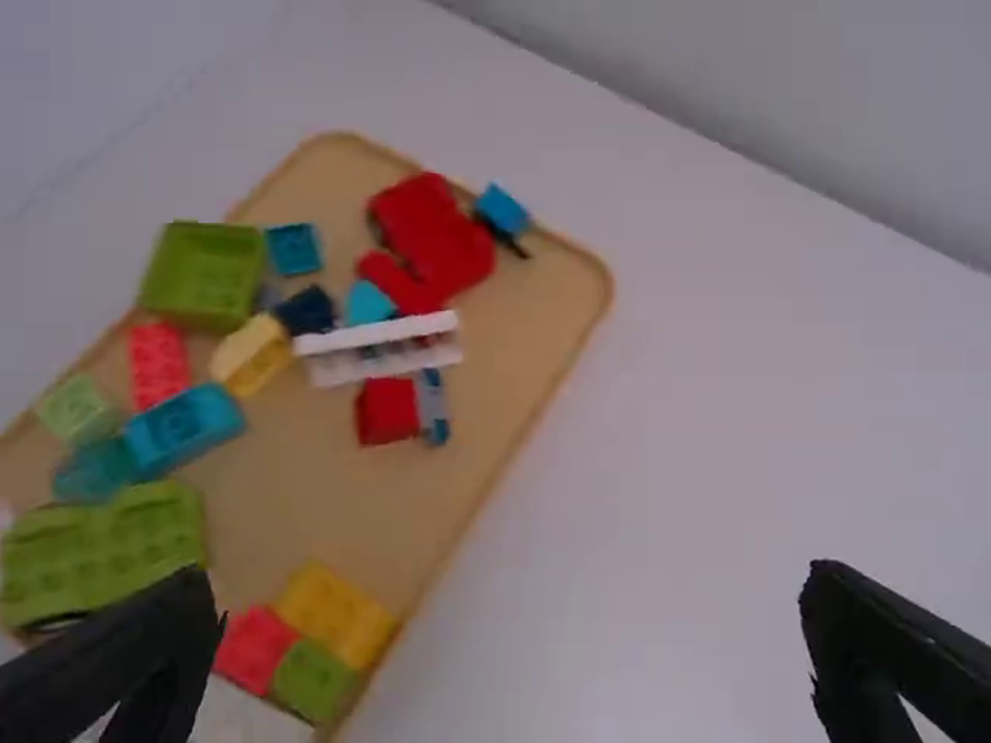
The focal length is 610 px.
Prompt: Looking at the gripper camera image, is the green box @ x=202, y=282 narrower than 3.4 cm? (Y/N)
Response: N

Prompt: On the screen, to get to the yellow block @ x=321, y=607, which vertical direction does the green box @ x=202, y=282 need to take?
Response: down

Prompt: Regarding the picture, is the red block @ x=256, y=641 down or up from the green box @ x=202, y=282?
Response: down

